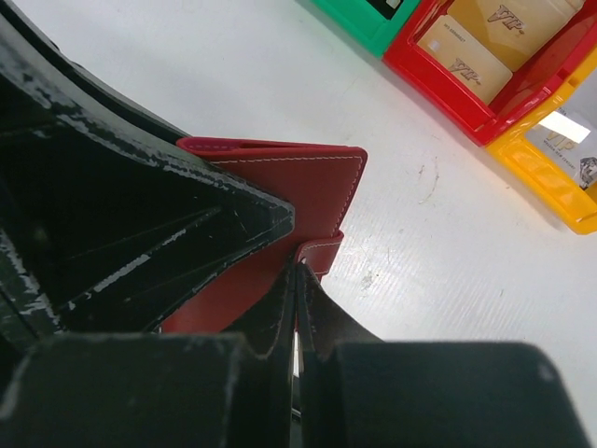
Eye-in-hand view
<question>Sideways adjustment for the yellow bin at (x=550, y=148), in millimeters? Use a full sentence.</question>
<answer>The side offset from the fingertips to the yellow bin at (x=550, y=148) works out to 232 mm right.</answer>
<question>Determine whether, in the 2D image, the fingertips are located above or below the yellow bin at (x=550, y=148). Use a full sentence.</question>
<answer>In the 2D image, the fingertips are below the yellow bin at (x=550, y=148).</answer>
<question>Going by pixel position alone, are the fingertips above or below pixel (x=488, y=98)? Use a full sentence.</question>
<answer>The fingertips appear below pixel (x=488, y=98) in the shot.</answer>
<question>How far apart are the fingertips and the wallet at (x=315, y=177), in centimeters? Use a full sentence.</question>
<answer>The wallet at (x=315, y=177) is located 4.0 cm from the end effector's fingertips.</answer>
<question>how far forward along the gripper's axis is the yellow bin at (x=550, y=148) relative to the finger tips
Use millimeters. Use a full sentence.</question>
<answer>Along where the gripper points, the separation between its tips and the yellow bin at (x=550, y=148) is 186 mm.</answer>
